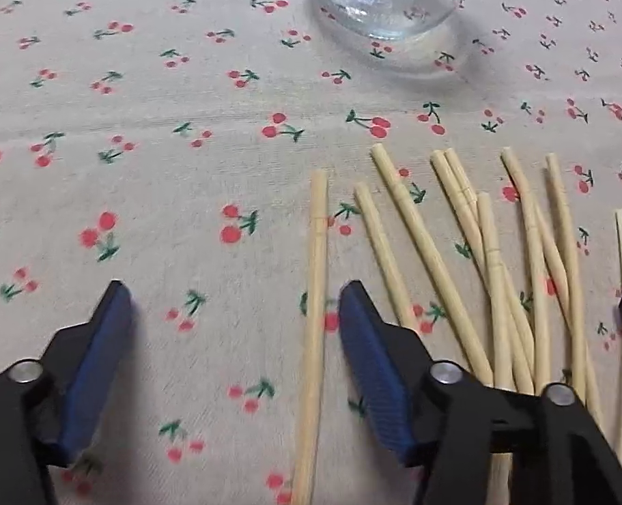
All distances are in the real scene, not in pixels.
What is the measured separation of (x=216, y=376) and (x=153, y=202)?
6.3cm

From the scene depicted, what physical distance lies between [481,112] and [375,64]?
0.054 meters

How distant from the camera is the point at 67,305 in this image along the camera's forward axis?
11.8 cm

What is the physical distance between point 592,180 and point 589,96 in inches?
2.43

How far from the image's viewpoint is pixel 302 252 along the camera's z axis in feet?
0.452

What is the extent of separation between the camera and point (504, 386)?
0.126 m

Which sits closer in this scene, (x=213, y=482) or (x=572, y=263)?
(x=213, y=482)

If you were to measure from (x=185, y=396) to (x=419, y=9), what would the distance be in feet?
0.594

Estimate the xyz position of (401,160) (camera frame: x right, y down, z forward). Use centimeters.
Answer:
(3.6, -3.4, 15.7)

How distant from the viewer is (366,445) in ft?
0.383

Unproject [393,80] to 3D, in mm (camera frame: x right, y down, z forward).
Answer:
(39, -74, 174)

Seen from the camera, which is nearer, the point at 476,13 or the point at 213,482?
the point at 213,482

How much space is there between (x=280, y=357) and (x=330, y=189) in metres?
0.061

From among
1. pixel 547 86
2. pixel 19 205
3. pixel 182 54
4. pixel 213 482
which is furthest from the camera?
pixel 547 86

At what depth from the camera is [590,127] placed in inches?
7.06

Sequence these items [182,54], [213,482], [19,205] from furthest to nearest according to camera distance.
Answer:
[182,54]
[19,205]
[213,482]

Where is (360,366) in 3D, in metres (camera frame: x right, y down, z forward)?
(0.013, 0.030, 0.107)

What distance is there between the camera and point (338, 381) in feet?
0.405

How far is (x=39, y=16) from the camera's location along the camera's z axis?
0.164m

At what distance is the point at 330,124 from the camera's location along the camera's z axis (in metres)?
0.159

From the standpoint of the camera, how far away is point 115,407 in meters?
0.110

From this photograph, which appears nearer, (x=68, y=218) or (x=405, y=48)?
(x=68, y=218)

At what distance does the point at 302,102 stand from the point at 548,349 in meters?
0.136
